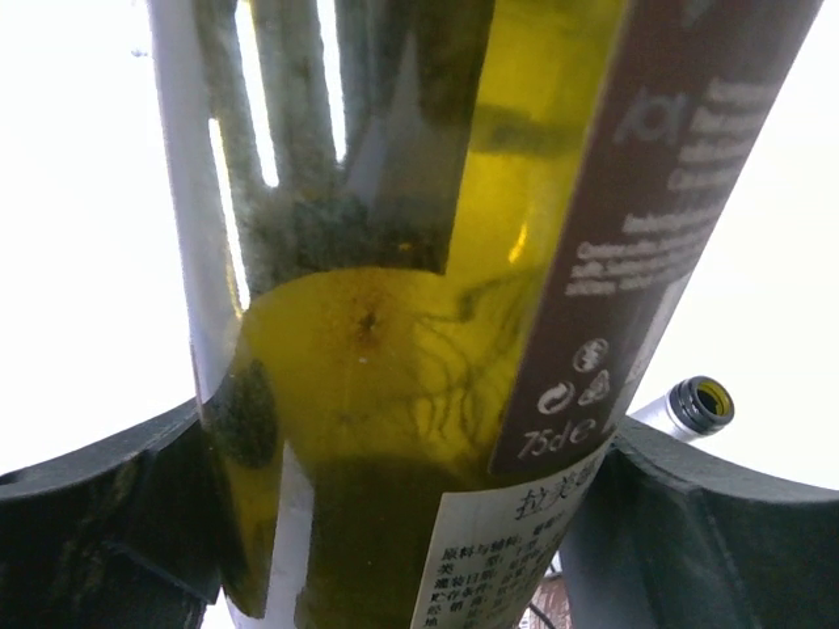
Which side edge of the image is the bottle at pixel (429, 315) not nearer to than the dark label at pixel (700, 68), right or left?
right
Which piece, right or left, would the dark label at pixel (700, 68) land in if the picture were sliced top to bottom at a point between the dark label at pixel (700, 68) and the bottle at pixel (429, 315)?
right
